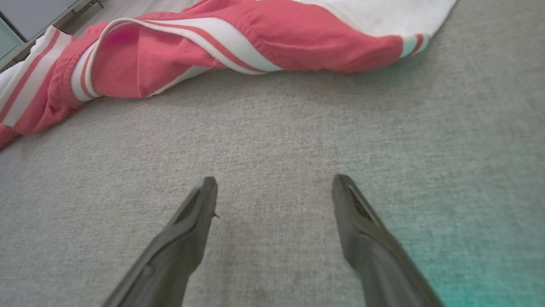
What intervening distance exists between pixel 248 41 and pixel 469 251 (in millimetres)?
122

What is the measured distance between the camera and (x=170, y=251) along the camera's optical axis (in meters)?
0.075

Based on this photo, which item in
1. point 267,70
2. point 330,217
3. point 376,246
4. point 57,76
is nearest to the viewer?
point 376,246

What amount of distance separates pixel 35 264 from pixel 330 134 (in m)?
0.148

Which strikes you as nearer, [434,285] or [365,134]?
[434,285]

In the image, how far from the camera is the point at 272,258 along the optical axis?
9.5cm

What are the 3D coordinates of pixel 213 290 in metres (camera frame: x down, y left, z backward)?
(0.046, 0.020, -0.095)

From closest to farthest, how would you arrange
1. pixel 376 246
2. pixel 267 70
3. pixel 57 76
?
pixel 376 246
pixel 267 70
pixel 57 76

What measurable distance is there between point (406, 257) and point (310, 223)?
0.114 feet

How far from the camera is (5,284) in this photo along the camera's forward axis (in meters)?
0.128

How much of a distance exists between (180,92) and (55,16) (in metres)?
2.768

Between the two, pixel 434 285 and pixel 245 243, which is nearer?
pixel 434 285

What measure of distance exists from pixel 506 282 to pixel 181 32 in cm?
17.1

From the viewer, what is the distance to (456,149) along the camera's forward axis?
98mm

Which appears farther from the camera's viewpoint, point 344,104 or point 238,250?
point 344,104

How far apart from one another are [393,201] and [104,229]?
121 mm

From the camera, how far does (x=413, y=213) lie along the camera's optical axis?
9.0cm

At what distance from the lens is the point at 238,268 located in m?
0.097

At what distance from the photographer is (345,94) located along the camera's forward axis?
0.429 feet

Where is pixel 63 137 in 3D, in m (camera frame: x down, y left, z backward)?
(-0.011, 0.143, -0.193)

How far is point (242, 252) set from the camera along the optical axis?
0.099 meters

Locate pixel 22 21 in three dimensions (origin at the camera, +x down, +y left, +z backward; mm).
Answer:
(-913, 1728, -1933)

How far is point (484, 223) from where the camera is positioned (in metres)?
0.082
